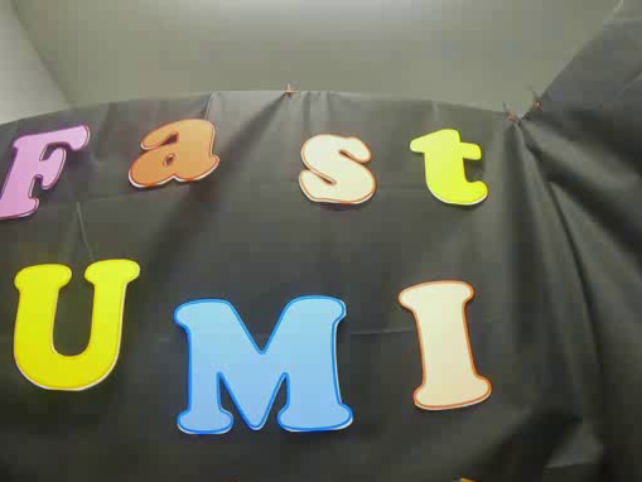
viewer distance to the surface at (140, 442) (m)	0.647
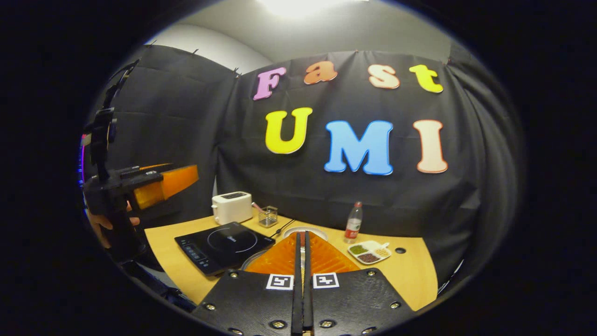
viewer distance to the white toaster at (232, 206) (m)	0.667
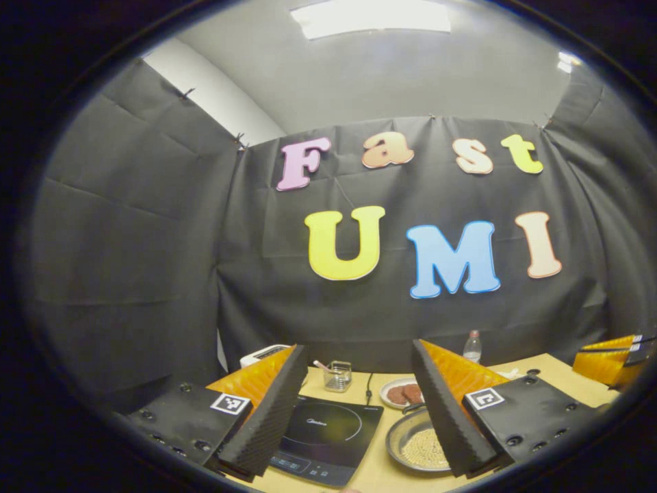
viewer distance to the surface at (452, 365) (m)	0.094
